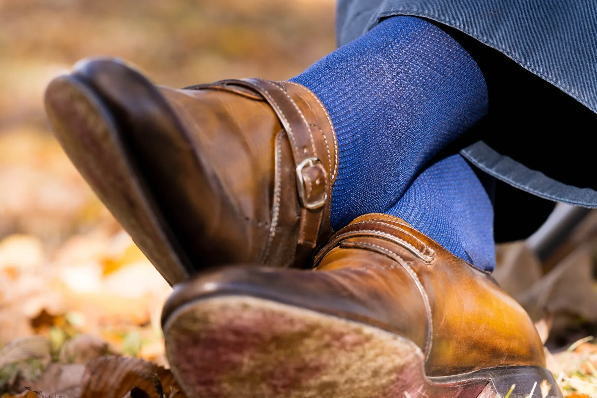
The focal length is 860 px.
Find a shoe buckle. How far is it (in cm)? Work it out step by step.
Position in the image: (302, 184)
Edge pixels: (305, 159), (311, 209)
Apparent size = √((311 − 305)² + (209 − 159)²) = 50 px
True size ≈ 3.2 cm
Depth = focal length × true size / apparent size = 860 × 3.2 / 50 = 55.0 cm
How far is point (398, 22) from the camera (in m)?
0.67
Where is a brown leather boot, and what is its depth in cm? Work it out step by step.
Position in the image: (200, 164)
Edge pixels: (47, 111), (327, 207)
Apparent size = √((327 − 47)² + (207 − 111)²) = 296 px
True size ≈ 17.3 cm
Depth = focal length × true size / apparent size = 860 × 17.3 / 296 = 50.3 cm
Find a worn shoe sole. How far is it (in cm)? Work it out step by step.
Position in the image: (111, 168)
Edge pixels: (56, 79), (179, 281)
Apparent size = √((179 − 56)² + (281 − 79)²) = 237 px
True size ≈ 13.4 cm
Depth = focal length × true size / apparent size = 860 × 13.4 / 237 = 48.6 cm
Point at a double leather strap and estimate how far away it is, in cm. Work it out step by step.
Position in the image: (302, 153)
Edge pixels: (280, 82), (327, 234)
Apparent size = √((327 − 280)² + (234 − 82)²) = 159 px
True size ≈ 10.3 cm
Depth = focal length × true size / apparent size = 860 × 10.3 / 159 = 55.7 cm
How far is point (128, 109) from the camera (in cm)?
47.5
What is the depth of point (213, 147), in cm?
51.3
